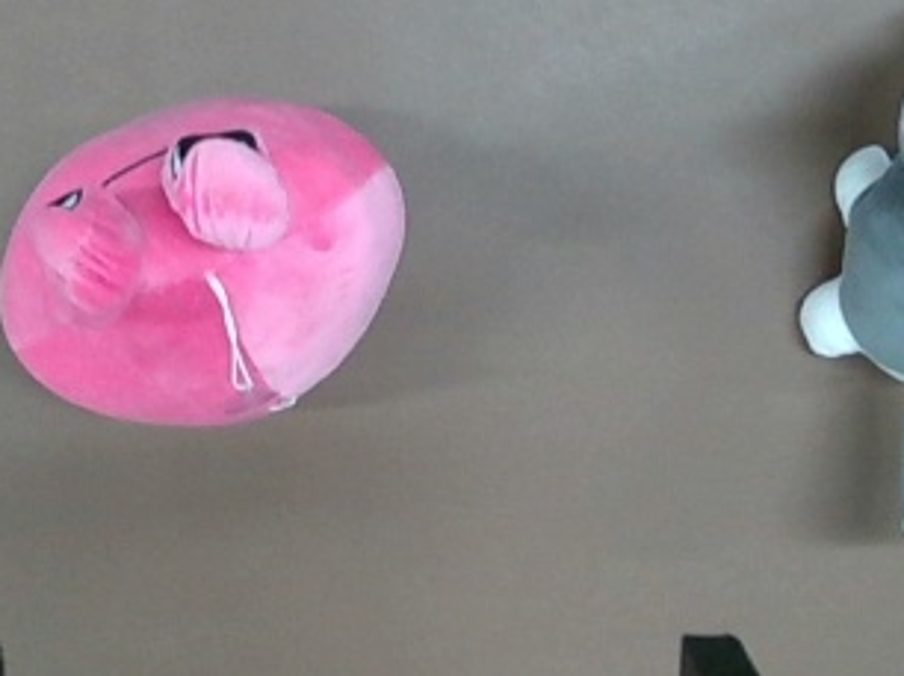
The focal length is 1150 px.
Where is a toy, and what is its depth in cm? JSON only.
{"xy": [199, 261], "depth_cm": 45.1}
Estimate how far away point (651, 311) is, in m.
0.61
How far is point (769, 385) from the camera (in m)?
0.61
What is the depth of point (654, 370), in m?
0.61
